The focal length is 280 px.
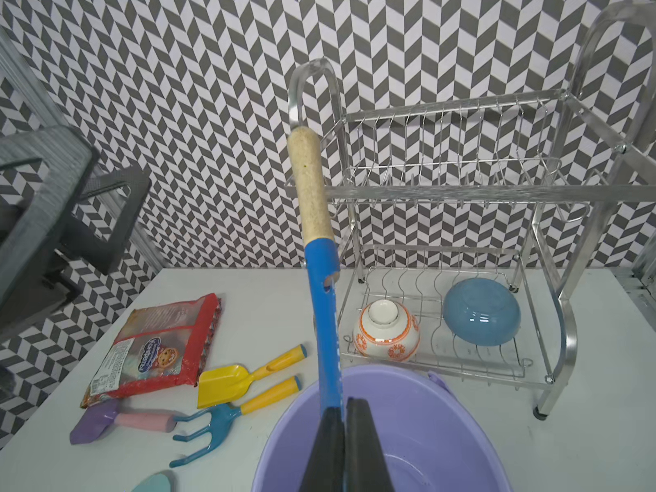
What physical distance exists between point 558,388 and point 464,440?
17.7 centimetres

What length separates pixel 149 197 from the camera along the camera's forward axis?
68.3cm

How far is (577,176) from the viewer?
18.73 inches

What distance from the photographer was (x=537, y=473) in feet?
1.091

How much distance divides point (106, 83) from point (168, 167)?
16.8 centimetres

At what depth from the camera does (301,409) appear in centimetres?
26.8

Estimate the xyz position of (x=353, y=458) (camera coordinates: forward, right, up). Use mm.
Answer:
(62, 6, -46)

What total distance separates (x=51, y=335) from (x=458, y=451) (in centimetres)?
80.6

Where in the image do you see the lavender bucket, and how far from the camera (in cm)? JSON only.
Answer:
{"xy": [281, 425], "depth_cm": 25.4}

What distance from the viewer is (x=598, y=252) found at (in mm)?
542

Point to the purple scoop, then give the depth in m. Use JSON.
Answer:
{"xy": [93, 423], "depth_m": 0.471}

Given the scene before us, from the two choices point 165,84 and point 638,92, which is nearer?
point 638,92

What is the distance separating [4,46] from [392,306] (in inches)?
32.53

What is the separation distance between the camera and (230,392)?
470 mm

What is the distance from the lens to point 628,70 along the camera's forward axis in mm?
388

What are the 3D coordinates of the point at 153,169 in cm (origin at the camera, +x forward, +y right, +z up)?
(63.5, -40.0, 16.3)

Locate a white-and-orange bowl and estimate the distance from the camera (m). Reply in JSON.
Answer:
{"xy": [385, 330], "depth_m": 0.409}

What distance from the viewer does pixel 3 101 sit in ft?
1.739

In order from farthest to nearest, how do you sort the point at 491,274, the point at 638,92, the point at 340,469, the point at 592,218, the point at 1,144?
the point at 491,274
the point at 638,92
the point at 592,218
the point at 1,144
the point at 340,469

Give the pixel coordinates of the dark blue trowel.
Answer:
[322,306]

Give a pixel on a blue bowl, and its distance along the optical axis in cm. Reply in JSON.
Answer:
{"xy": [481, 315], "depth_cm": 40.7}

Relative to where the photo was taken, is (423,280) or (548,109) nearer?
(548,109)
